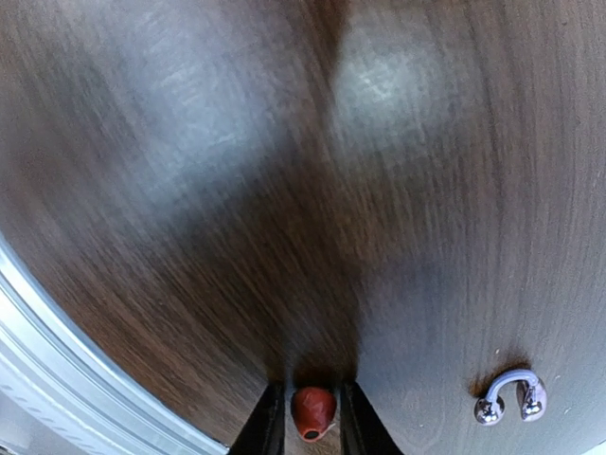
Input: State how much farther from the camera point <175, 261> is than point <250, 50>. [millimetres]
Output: 21
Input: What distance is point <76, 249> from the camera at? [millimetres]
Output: 63
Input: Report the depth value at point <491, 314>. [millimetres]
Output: 76
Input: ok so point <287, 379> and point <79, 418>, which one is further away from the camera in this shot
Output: point <79, 418>
